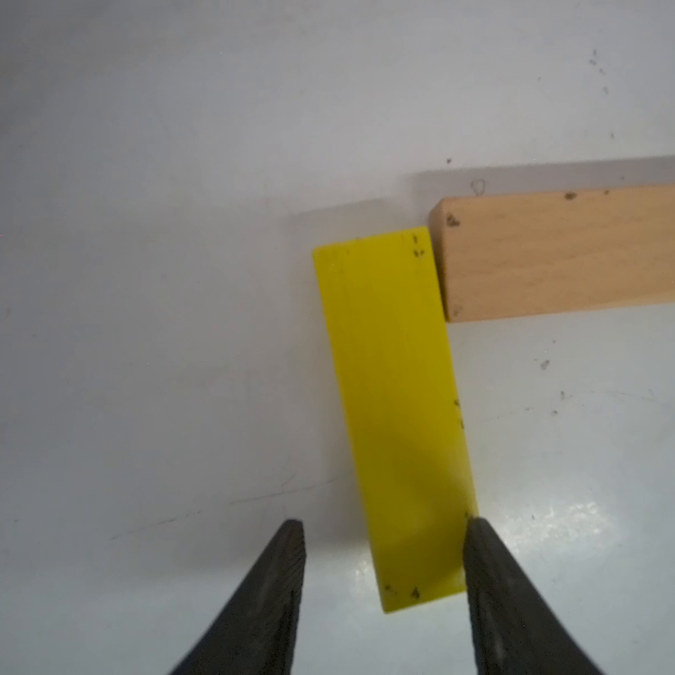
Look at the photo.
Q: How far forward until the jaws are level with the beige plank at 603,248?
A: 3 centimeters.
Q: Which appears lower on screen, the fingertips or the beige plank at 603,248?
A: The fingertips.
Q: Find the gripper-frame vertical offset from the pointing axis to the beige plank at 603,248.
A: 6 centimeters up.
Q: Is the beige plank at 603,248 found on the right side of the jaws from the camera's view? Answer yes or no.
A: Yes.
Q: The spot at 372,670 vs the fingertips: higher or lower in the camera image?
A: Lower.
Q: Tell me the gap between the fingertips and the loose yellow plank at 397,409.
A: 3 centimeters.
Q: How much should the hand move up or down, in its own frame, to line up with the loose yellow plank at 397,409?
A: 3 centimeters up.
